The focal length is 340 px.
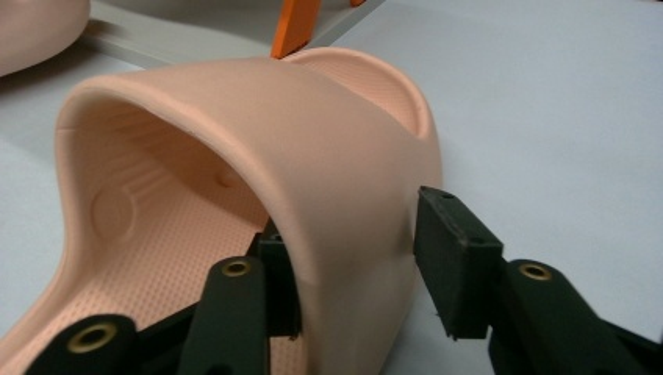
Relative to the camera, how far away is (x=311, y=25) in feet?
0.75

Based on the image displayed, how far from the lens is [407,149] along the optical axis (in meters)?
0.10

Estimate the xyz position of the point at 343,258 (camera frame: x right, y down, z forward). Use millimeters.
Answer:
(2, 13, 63)

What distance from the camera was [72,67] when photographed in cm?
24.6

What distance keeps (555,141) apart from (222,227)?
0.18 m

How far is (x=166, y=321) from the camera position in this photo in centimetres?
6.3

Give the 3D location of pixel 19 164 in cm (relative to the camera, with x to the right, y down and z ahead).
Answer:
(-16.6, -1.3, 18.0)

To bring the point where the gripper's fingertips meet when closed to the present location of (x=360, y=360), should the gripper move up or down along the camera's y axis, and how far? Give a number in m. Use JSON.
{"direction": "down", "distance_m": 0.030}

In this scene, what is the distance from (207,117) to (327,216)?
2.8 cm

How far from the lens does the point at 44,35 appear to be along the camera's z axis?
22.0 cm

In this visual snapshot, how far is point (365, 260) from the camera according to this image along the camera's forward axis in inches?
2.79

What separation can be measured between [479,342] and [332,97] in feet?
0.32

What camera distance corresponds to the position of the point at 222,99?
7.2 centimetres

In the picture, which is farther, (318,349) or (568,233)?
(568,233)

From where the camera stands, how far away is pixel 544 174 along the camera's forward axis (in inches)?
6.69

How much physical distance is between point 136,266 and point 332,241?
8.8cm

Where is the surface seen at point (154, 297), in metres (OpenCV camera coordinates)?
(-0.056, 0.035, 0.108)

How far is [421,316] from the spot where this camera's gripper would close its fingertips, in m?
0.05

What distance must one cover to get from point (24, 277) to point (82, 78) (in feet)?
0.52

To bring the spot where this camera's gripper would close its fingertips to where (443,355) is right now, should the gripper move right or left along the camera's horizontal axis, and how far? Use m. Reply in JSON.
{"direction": "right", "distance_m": 0.029}

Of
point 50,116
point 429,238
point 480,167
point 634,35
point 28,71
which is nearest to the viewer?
point 429,238

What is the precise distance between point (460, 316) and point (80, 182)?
0.11m

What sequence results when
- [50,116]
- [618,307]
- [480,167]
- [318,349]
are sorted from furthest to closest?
[50,116] → [480,167] → [618,307] → [318,349]

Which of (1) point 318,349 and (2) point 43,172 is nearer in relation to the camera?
(1) point 318,349

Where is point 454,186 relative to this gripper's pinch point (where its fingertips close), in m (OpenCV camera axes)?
(0.051, -0.009, 0.053)

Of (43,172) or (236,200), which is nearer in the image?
(236,200)

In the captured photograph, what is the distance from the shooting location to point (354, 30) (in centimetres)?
27.9
